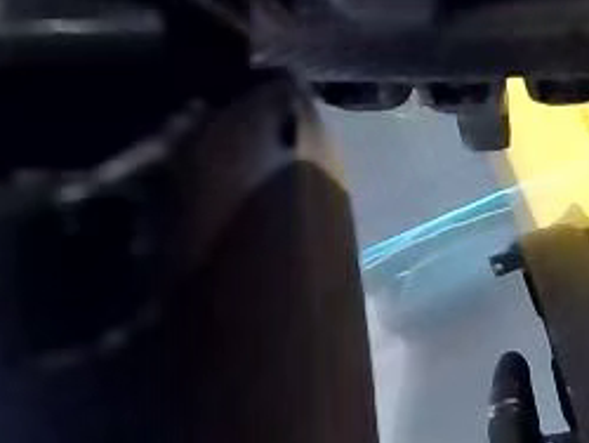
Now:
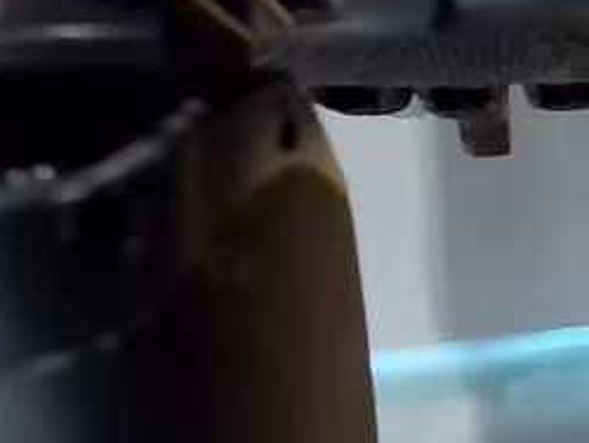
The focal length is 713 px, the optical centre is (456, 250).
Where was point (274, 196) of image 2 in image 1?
on the gripper
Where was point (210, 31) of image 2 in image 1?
on the gripper
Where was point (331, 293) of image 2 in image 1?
on the gripper
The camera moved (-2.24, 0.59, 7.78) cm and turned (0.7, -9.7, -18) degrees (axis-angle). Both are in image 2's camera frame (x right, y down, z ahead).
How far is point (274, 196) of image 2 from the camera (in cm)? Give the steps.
In image 1: it moves with the camera, so can't triangulate
Estimated depth ≈ 6.2 cm
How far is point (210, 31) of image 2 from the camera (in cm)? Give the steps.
In image 1: it moves with the camera, so can't triangulate
Estimated depth ≈ 6.1 cm
